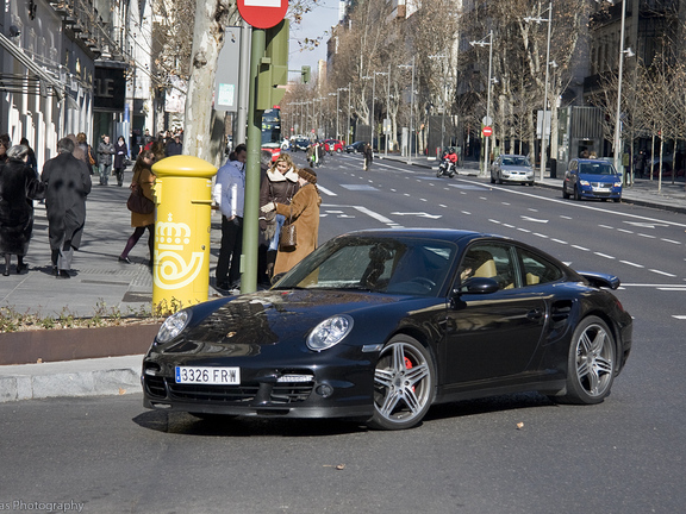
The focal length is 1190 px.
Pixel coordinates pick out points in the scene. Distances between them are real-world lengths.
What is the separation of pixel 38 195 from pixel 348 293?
7.93 metres

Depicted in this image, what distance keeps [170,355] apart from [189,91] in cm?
1258

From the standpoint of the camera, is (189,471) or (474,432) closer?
(189,471)

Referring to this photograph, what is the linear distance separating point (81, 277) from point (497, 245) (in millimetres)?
7933

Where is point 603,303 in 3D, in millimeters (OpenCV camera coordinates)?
(1883, 341, 8648)

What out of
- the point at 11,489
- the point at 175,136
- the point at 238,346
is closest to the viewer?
the point at 11,489

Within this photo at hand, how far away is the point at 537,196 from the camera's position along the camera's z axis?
48.2 meters

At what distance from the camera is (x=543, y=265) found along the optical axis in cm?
855

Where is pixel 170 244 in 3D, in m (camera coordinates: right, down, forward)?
(-1.61, -0.12, 11.13)

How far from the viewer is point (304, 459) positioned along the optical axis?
6.35 m

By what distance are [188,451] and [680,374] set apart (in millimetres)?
4824

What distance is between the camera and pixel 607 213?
3801 centimetres

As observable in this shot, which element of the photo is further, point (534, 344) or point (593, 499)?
point (534, 344)

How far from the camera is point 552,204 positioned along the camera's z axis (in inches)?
1688

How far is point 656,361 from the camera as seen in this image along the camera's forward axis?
1048 centimetres

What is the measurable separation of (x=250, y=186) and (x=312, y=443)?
4.04m

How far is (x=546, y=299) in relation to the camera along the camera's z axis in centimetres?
824

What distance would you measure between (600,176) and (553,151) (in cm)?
3215

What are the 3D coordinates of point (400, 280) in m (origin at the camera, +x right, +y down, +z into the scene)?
(0.37, 0.15, 7.72)

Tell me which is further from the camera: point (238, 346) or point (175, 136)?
point (175, 136)

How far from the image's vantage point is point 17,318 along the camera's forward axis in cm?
966

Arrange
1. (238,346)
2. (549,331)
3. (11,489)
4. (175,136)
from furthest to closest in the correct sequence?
(175,136) → (549,331) → (238,346) → (11,489)

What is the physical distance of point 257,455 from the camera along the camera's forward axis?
6.44 meters
